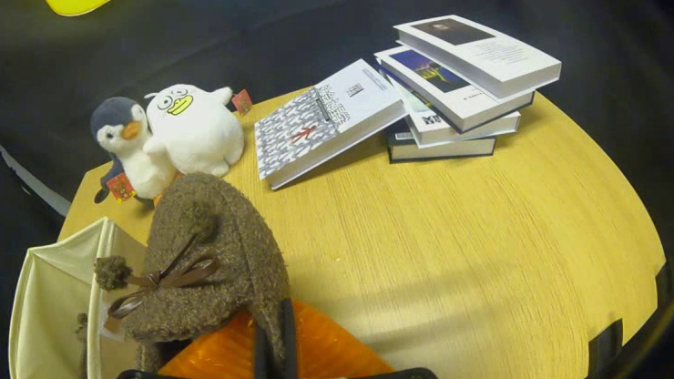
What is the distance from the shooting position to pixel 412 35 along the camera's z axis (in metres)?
0.45

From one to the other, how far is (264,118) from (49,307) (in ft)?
1.73

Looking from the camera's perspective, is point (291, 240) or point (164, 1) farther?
point (164, 1)

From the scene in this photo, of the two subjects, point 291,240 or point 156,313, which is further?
point 291,240

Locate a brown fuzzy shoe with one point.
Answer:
(212, 266)

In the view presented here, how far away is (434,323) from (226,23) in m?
0.77

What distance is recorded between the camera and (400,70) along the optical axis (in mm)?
438

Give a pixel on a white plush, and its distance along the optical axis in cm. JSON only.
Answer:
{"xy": [195, 125], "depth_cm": 44.0}

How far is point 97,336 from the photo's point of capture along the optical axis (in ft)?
0.52

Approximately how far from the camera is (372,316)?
316 mm

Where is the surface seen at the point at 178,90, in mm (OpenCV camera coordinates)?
(-272, -205, 449)

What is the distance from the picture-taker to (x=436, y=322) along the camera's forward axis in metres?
0.29

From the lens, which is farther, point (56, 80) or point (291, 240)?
point (56, 80)

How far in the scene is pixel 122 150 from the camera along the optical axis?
0.40 metres

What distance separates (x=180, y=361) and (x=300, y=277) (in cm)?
28.8

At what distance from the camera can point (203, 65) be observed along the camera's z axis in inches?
25.01

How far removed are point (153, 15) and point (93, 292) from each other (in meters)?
0.69

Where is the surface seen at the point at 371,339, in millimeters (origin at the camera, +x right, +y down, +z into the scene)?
(47, 192, 299)

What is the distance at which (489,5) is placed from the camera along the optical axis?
2.041 ft
